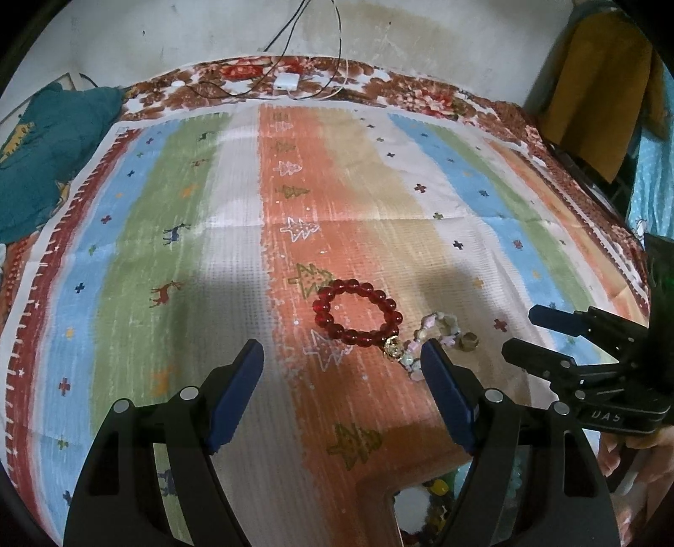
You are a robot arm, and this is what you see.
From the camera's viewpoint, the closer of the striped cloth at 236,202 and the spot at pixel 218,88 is the striped cloth at 236,202.
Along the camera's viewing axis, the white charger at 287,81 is 583 mm out.
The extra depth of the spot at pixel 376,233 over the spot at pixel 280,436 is 139 mm.
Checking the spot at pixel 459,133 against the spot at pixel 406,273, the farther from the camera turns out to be the spot at pixel 459,133.
